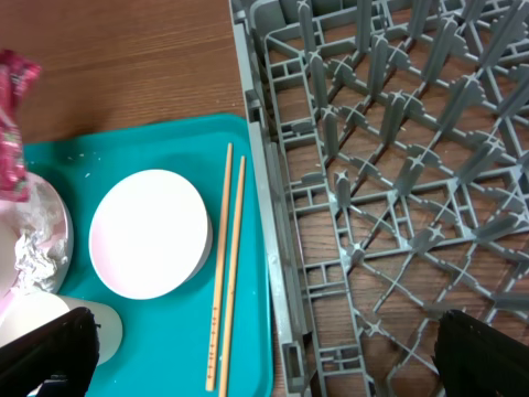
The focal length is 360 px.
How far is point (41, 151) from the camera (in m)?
0.436
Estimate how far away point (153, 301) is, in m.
0.361
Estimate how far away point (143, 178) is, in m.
0.349
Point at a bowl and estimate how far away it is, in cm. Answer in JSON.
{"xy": [150, 243], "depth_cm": 36.7}
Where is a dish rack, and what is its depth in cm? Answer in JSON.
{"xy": [355, 72], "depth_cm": 37.6}
